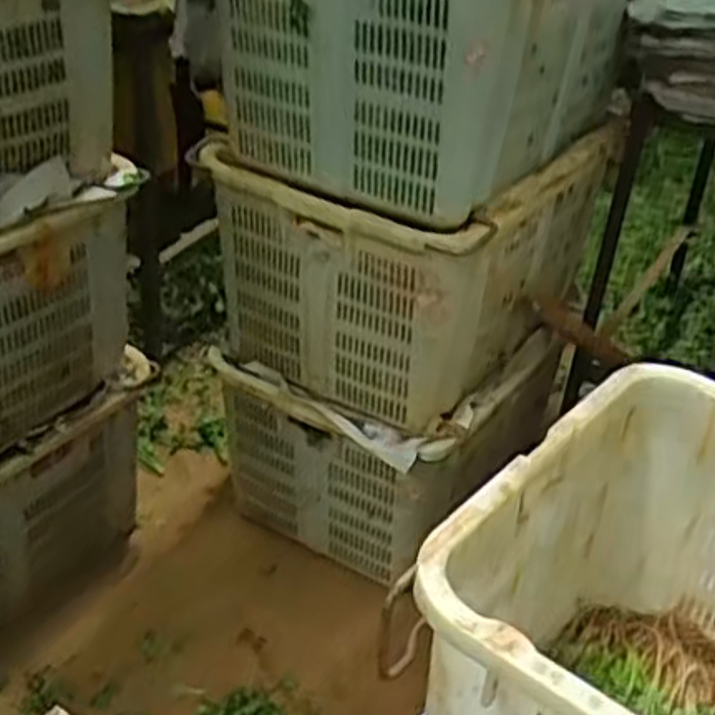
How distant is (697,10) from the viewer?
148.3 cm

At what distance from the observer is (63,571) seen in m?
1.639

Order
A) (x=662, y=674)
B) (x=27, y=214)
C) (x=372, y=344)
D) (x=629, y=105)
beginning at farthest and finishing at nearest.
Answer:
(x=629, y=105) → (x=372, y=344) → (x=27, y=214) → (x=662, y=674)

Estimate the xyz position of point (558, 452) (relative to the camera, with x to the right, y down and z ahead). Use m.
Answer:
(0.199, 0.094, 0.932)

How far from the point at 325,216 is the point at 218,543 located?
0.737 m

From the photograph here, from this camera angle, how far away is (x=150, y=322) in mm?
2255

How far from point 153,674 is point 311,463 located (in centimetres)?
42.4

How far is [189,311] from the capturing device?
91.91 inches

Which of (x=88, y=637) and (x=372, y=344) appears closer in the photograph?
(x=372, y=344)

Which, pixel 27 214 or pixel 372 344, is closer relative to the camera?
pixel 27 214

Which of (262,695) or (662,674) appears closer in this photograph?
(662,674)

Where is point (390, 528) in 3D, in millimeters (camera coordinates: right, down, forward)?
(56, 289, 1600)

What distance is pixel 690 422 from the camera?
0.993 metres

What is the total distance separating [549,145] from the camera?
1596 mm

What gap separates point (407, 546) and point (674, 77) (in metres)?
0.875

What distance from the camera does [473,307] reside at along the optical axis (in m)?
1.367

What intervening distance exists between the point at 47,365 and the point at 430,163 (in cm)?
62.8

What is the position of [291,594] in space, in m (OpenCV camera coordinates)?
(-0.122, 0.438, 1.753)

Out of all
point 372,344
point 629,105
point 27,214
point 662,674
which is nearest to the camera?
point 662,674

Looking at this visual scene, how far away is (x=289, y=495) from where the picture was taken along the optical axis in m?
1.712

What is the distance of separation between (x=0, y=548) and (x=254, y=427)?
0.444 meters

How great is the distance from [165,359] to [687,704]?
1632mm

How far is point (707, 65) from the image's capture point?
4.938 ft
